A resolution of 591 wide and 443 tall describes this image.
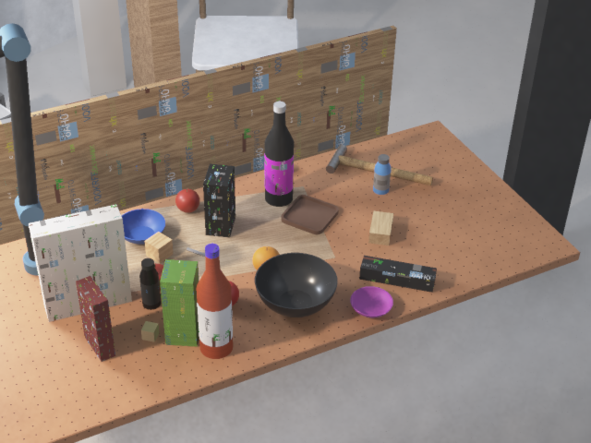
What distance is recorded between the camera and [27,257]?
2.545 meters

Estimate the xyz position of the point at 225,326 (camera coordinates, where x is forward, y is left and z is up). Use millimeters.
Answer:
(2287, 154, -232)

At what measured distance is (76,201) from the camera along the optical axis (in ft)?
9.918

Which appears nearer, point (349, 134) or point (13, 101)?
point (13, 101)

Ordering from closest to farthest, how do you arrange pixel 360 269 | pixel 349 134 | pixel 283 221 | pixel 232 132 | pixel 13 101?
1. pixel 13 101
2. pixel 360 269
3. pixel 283 221
4. pixel 232 132
5. pixel 349 134

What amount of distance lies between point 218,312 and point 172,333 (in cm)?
15.9

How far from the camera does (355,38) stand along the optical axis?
10.326 feet

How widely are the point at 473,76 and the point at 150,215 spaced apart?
273.3 centimetres

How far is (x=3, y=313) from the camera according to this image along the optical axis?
8.012 ft

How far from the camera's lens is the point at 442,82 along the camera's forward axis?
497.4 centimetres

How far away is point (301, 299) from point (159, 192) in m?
0.832

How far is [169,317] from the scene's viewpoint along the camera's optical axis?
231.5 cm

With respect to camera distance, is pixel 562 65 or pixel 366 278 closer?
pixel 366 278

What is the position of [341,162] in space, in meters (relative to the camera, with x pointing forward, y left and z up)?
(2.907, -0.129, 0.165)

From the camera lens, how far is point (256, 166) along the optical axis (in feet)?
10.720

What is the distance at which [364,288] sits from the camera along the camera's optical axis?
2.496 m

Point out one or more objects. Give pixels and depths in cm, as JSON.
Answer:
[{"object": "bowl", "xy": [371, 302], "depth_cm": 248.7}]

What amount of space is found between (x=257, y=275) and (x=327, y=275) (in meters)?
0.172
